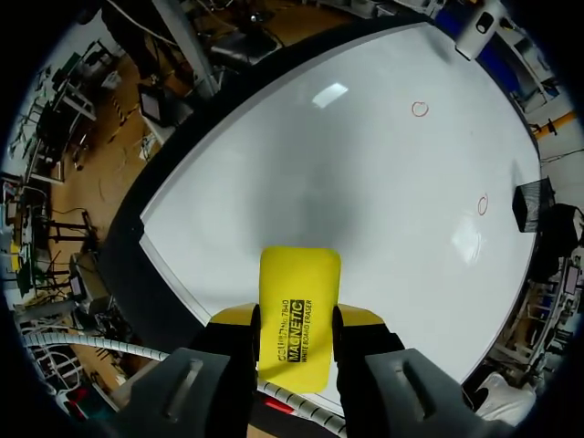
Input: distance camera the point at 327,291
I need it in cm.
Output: 9.9 centimetres
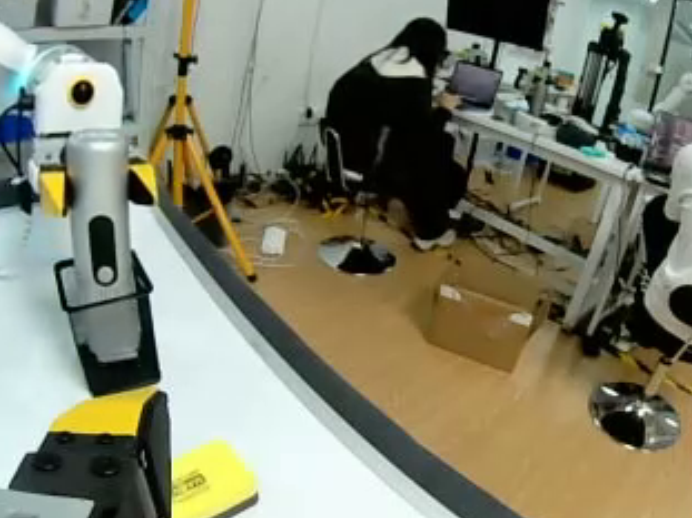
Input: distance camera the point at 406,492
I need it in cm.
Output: 32.4 centimetres
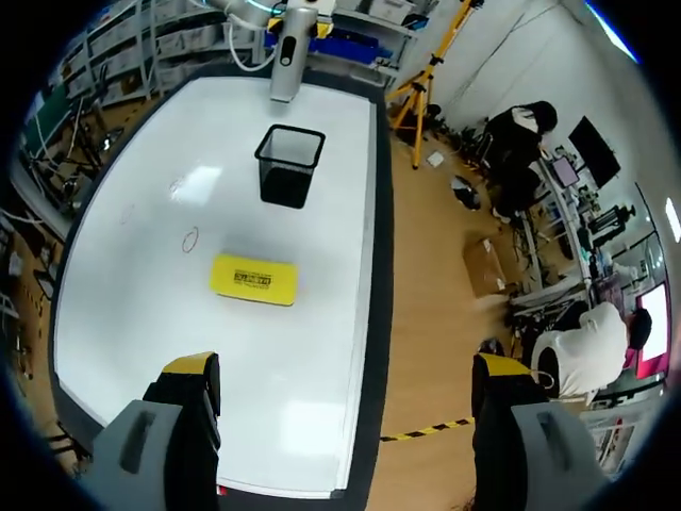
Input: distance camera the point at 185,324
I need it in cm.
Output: 23.0 centimetres
